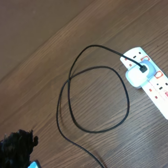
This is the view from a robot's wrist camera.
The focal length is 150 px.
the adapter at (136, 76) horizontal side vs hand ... Right
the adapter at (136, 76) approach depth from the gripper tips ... 268 millimetres
